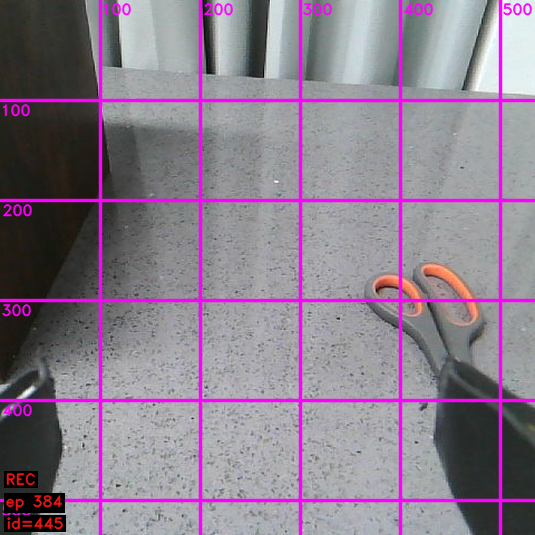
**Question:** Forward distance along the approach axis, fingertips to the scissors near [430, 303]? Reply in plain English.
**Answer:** The along-axis distance from the fingertips to the scissors near [430, 303] works out to 25.3 cm.

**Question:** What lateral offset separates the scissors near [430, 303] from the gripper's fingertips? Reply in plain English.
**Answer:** The TCP must translate sideways to align with the scissors near [430, 303], by 13.1 cm right.

